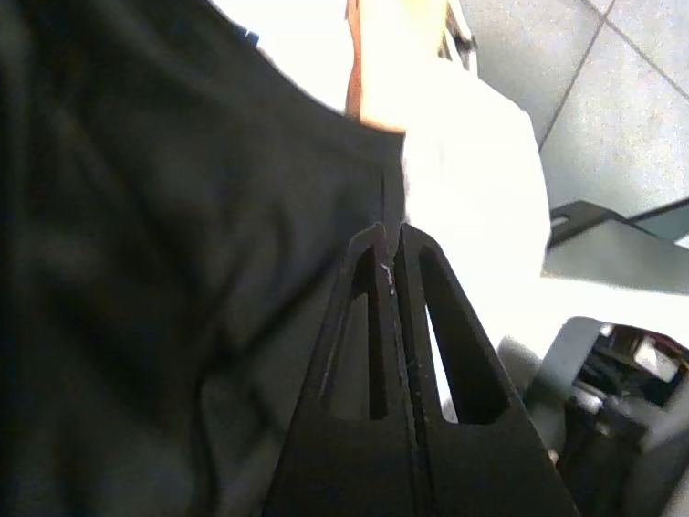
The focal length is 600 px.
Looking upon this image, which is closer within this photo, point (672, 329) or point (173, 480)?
point (173, 480)

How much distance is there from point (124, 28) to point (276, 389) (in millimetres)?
158

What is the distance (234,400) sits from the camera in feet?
0.86

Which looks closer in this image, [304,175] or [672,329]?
[304,175]

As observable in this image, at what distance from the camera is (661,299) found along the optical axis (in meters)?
0.51

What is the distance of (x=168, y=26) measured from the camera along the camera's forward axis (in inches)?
8.33

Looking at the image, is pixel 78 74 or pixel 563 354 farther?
pixel 563 354

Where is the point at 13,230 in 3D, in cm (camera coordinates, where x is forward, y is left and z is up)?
(20.0, 11.2, 1.0)

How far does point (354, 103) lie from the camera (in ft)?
0.86

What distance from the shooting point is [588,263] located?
0.47 metres

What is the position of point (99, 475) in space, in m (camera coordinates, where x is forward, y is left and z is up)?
(0.228, 0.095, -0.083)

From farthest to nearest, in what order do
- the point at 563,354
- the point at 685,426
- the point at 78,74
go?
1. the point at 563,354
2. the point at 685,426
3. the point at 78,74

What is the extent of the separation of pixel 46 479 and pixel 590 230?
0.41 metres

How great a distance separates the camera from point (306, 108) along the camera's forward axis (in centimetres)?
24.0

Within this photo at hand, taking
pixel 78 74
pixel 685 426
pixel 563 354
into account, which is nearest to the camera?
pixel 78 74

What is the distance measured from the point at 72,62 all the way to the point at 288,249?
4.22 inches

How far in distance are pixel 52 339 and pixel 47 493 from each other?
0.191 ft

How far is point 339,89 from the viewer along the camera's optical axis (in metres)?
0.26

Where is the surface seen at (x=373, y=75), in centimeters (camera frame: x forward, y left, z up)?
(26.1, -1.3, 8.0)

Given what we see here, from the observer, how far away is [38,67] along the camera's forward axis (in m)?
0.21

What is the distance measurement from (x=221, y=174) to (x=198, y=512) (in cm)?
15.1

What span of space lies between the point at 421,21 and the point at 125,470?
22.9 cm

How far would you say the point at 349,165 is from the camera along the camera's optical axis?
0.26 meters
